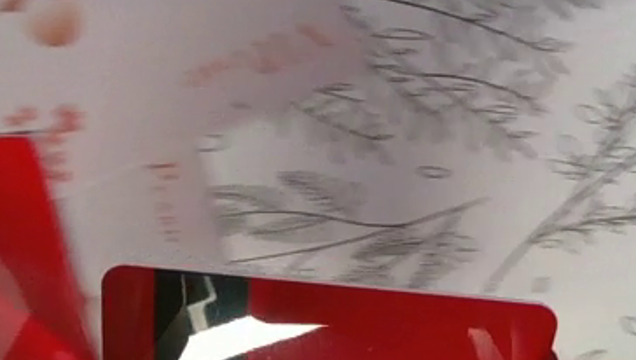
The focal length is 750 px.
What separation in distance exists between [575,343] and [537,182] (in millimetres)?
39

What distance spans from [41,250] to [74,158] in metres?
0.028

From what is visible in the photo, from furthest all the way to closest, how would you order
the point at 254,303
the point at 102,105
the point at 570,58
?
1. the point at 102,105
2. the point at 570,58
3. the point at 254,303

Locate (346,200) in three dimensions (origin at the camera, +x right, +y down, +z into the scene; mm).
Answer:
(6, 4, 158)

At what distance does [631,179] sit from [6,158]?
13.3 centimetres

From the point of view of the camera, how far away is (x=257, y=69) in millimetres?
149

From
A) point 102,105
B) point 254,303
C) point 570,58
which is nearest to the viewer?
point 254,303

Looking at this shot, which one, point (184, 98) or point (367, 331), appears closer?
point (367, 331)

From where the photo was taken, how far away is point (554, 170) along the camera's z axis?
0.482ft

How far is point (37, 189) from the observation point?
0.559 ft

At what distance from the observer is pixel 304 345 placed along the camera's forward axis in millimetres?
93

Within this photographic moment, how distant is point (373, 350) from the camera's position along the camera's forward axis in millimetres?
94

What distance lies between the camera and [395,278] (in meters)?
0.164

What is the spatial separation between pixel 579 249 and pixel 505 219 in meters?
0.016

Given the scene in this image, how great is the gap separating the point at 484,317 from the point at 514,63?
63 mm

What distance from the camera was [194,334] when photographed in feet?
0.305

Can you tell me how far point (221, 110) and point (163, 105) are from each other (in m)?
0.012

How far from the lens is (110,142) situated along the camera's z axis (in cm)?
16.1

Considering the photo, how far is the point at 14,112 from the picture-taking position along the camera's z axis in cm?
16.2

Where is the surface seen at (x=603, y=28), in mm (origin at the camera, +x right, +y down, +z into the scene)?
(51, -27, 134)

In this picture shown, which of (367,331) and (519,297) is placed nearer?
(367,331)

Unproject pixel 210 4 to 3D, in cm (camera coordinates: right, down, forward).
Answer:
(-2.1, -3.4, 14.5)
